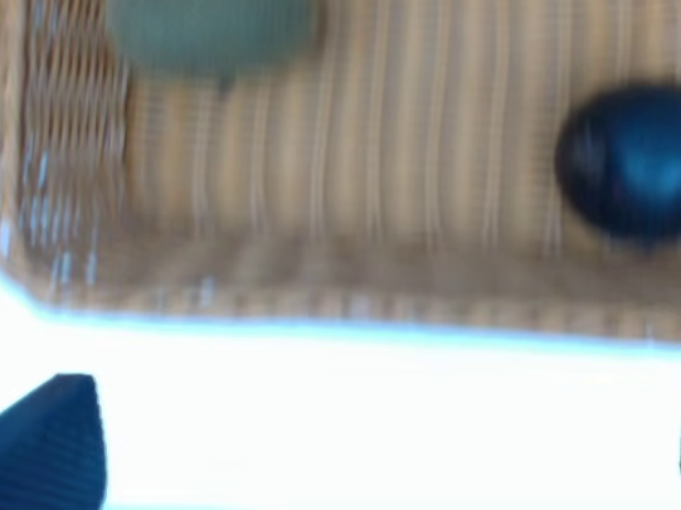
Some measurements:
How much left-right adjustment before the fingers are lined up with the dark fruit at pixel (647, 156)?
9.7 cm right
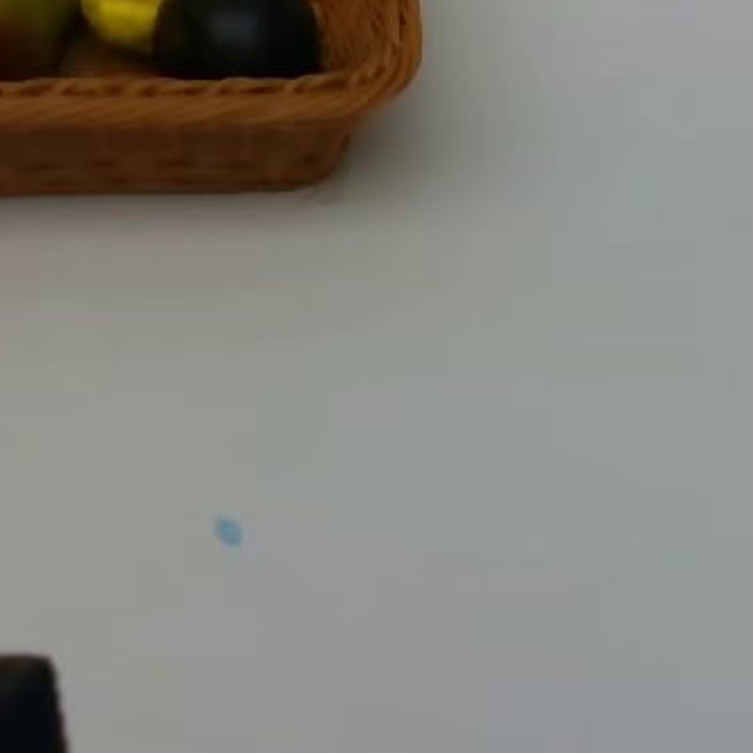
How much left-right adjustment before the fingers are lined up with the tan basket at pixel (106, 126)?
15.7 cm left
